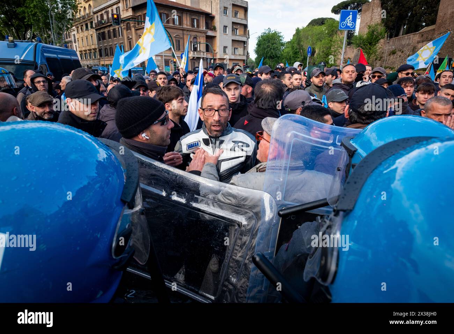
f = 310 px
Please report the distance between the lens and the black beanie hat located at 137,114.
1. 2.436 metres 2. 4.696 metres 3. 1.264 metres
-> 3
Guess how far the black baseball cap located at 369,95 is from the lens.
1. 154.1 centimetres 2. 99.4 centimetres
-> 1
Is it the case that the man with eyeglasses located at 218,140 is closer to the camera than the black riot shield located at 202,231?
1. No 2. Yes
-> 1
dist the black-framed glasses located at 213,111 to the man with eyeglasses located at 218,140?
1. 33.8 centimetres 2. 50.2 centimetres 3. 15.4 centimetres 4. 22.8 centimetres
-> 3
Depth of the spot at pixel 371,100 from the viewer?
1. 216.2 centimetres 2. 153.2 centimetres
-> 2
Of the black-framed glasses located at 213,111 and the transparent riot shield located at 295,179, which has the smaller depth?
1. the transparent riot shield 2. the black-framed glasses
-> 1
